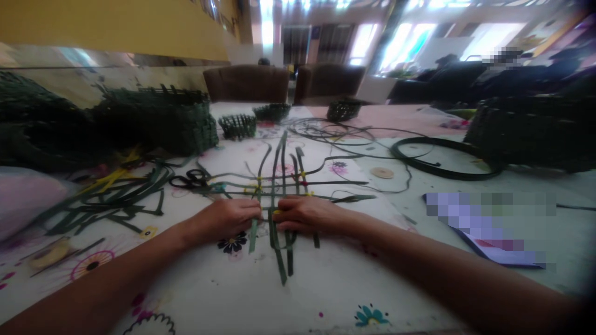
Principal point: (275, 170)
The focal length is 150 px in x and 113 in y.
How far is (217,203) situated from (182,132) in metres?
0.296

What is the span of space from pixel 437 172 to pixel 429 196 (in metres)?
0.149

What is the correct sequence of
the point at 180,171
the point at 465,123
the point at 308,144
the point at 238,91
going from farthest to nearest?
the point at 238,91
the point at 465,123
the point at 308,144
the point at 180,171

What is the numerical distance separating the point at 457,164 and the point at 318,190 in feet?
1.561

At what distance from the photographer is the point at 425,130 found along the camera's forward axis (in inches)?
26.11

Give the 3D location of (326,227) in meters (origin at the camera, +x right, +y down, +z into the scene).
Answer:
(0.076, 0.114, 0.217)

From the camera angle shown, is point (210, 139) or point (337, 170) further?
point (210, 139)

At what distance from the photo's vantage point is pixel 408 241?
191 mm

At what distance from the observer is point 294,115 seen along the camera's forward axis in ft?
2.768

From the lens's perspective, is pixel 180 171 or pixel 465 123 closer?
pixel 180 171

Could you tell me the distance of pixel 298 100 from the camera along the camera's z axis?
5.062 feet

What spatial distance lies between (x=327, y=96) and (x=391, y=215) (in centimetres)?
173.2

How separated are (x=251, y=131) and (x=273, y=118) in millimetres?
219

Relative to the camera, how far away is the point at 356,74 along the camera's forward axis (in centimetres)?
142.5

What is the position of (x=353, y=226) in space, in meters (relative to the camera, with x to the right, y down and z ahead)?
(0.113, 0.108, 0.210)

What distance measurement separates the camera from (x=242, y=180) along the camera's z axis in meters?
0.362

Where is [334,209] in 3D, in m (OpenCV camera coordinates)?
(0.096, 0.086, 0.237)

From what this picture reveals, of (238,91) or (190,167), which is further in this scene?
(238,91)

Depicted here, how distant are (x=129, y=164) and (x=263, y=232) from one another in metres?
0.468

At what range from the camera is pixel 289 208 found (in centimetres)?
26.1

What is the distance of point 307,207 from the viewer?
0.236 m

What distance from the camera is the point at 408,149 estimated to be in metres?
0.510

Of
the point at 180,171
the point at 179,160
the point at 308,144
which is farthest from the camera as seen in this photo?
the point at 308,144
